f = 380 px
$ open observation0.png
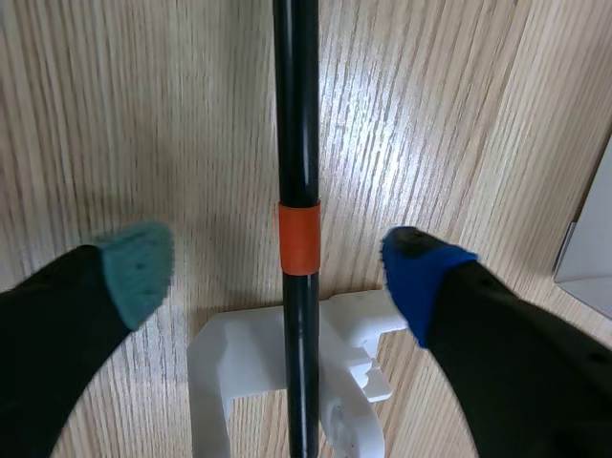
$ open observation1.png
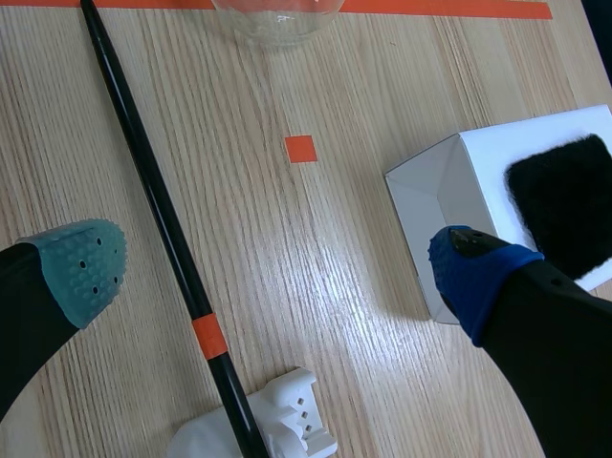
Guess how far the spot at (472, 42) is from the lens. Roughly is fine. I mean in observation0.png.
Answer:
0.13 m.
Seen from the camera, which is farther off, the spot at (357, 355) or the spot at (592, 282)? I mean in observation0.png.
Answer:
The spot at (592, 282).
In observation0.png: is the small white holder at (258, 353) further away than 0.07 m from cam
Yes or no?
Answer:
Yes.
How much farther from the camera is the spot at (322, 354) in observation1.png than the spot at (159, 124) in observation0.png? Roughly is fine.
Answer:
0.13 m.
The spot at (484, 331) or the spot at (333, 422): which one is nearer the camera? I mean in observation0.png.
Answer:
The spot at (484, 331).
